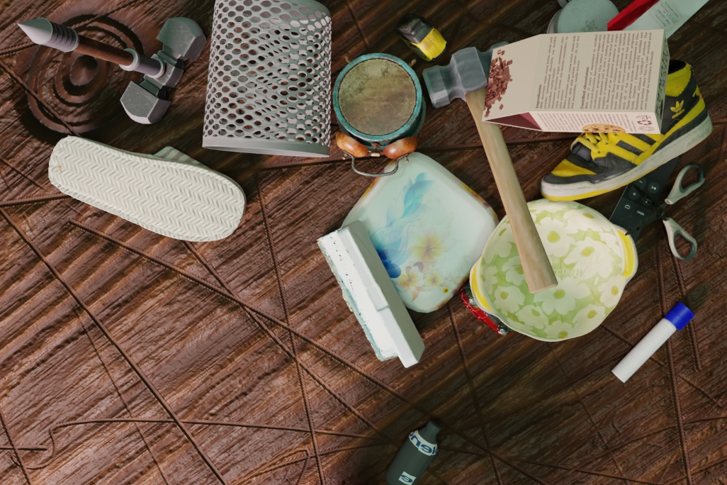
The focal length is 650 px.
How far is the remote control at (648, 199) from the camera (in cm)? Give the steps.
Edges: (678, 158), (635, 240)
Actual size across the view: about 12.6 cm
Size in the image = sqrt((678 - 635)^2 + (240 - 158)^2) = 93 px
Depth = focal length * actual size / size in the image = 650 * 12.6 / 93 = 88.1 cm
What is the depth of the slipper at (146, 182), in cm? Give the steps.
Edges: (54, 146), (239, 225)
Actual size across the view: about 27.5 cm
Size in the image = sqrt((239 - 54)^2 + (225 - 146)^2) = 201 px
Depth = focal length * actual size / size in the image = 650 * 27.5 / 201 = 88.9 cm
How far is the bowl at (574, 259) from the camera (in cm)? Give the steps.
Edges: (594, 209), (513, 330)
Actual size across the view: about 19.5 cm
Size in the image = sqrt((594 - 513)^2 + (330 - 209)^2) = 146 px
Depth = focal length * actual size / size in the image = 650 * 19.5 / 146 = 86.8 cm
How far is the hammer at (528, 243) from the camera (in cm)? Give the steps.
Edges: (462, 49), (530, 291)
Actual size across the view: about 32.0 cm
Size in the image = sqrt((530 - 462)^2 + (291 - 49)^2) = 251 px
Depth = focal length * actual size / size in the image = 650 * 32.0 / 251 = 82.9 cm
